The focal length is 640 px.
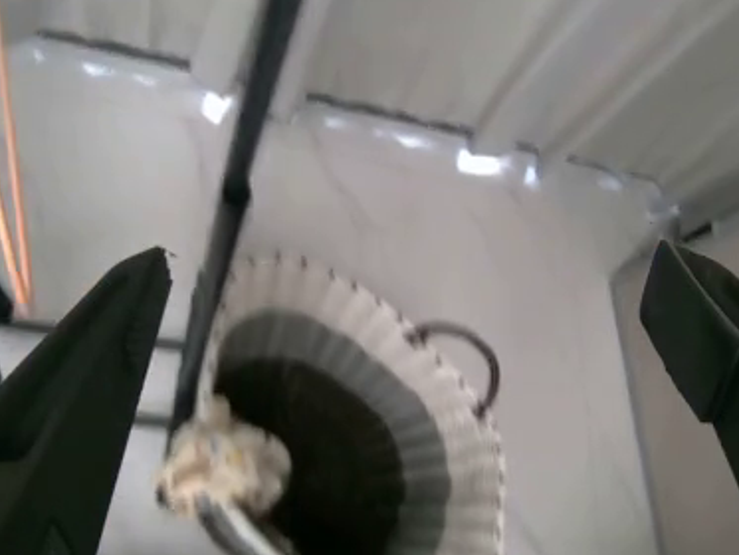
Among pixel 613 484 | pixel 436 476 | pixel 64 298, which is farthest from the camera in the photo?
pixel 613 484

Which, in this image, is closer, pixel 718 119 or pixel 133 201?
pixel 133 201

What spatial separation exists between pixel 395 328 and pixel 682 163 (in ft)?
3.773

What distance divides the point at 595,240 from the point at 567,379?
1.262 feet

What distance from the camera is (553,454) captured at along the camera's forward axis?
1.367 metres

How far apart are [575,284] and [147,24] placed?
1.115 m

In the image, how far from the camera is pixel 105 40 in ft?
4.347

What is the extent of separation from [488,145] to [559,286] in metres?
0.376

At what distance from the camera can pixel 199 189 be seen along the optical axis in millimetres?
1311

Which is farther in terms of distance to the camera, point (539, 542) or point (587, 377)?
point (587, 377)

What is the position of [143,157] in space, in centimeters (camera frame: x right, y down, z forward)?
(-45.6, -24.2, 129.4)

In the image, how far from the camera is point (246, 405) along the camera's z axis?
3.581 ft

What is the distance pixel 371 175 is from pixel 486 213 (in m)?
0.294

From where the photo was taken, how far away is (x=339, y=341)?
3.221 feet

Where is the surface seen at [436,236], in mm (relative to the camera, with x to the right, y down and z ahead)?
(152, -92, 1466)

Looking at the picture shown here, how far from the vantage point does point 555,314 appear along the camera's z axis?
59.19 inches

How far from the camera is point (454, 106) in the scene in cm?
149.8

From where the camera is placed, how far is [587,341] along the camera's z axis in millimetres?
1505

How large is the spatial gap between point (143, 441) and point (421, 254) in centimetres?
69.0

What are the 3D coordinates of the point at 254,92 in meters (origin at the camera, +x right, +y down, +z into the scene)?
(-0.076, -0.122, 0.422)

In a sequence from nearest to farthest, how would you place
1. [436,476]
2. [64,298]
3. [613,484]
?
[436,476] < [64,298] < [613,484]

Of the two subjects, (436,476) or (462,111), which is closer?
(436,476)

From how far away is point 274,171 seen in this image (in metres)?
1.382
